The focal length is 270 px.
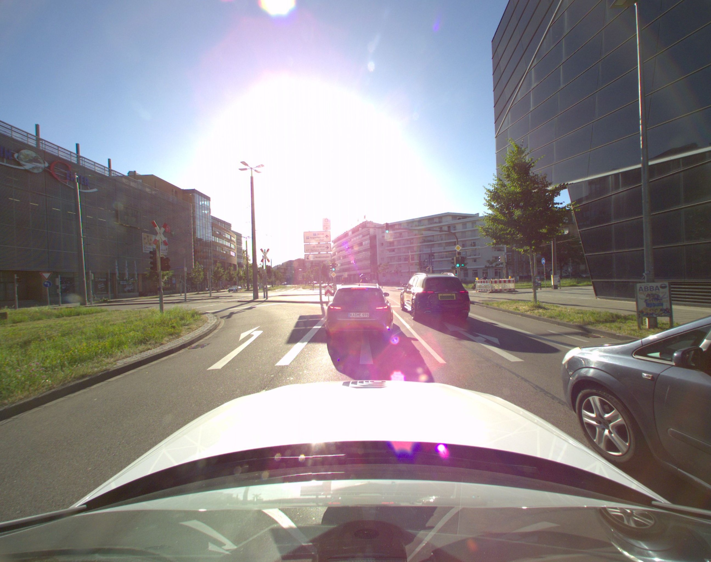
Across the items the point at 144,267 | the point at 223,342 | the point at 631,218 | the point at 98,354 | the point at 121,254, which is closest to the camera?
the point at 98,354

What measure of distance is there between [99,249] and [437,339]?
203ft

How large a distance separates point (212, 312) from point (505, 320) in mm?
14722

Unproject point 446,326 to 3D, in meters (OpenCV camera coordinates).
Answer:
(2.76, 1.50, 8.56)

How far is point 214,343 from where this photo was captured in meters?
7.23

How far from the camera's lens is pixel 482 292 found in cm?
2250

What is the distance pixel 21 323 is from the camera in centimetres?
1312

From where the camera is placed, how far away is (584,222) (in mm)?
14222

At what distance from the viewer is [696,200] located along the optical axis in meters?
9.45

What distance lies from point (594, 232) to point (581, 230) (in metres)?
0.73

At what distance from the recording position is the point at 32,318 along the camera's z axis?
14687 mm

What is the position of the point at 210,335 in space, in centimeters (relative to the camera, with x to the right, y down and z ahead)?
(-485, 177, 859)

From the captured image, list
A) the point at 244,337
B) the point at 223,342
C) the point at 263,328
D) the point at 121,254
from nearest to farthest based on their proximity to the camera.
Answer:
1. the point at 223,342
2. the point at 244,337
3. the point at 263,328
4. the point at 121,254

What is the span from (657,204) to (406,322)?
11.3 m

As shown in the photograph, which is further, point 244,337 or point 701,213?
point 701,213

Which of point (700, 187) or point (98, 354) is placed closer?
point (98, 354)

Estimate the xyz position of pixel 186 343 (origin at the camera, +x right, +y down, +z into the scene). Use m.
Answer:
(-4.61, 1.66, 7.06)

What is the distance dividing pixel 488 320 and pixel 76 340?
1270 centimetres

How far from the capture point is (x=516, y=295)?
1792cm

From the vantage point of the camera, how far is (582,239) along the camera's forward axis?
14.4 metres

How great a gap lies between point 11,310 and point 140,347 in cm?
2043

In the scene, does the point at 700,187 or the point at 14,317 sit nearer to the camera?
the point at 700,187

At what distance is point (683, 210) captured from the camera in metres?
9.82
